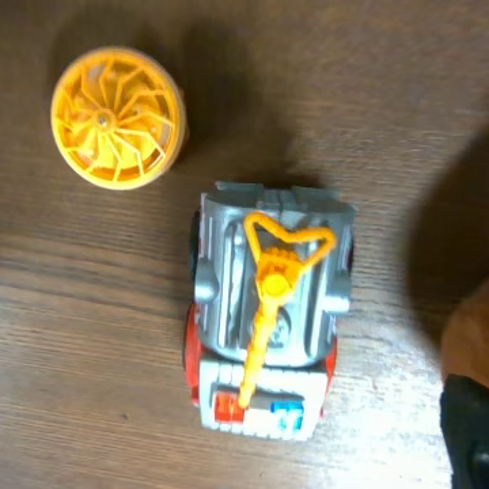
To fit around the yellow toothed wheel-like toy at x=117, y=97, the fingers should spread 5.2 centimetres.
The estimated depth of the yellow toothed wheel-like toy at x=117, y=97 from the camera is 16.4 centimetres.
